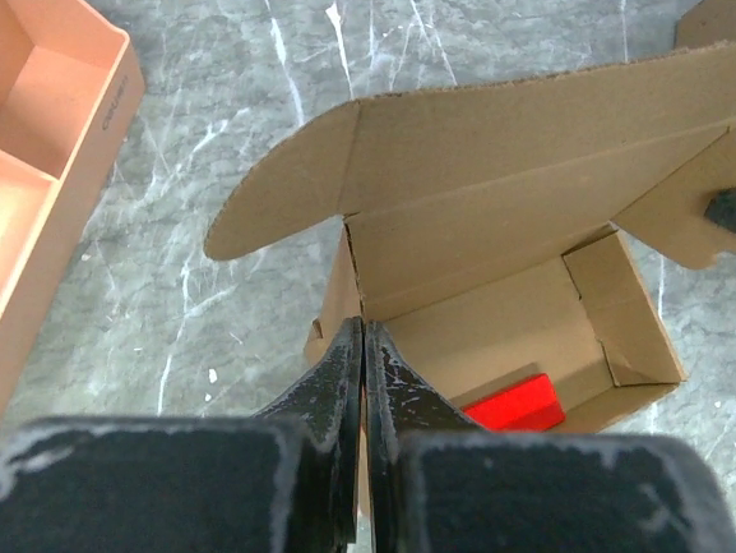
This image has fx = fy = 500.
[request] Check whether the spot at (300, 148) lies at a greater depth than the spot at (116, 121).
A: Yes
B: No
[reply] B
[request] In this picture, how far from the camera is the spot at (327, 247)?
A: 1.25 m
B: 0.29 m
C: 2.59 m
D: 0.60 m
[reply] B
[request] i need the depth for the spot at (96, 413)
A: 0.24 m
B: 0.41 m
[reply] A
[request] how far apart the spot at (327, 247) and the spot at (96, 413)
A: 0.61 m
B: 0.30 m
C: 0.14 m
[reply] C
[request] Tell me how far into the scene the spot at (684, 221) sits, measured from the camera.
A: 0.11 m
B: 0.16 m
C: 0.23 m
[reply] C
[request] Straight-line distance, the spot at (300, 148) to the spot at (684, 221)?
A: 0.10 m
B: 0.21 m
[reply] B
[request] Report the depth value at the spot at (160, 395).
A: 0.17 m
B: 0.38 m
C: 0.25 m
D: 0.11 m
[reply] C
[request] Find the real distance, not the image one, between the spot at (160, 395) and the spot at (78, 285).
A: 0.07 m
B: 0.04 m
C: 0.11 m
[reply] A
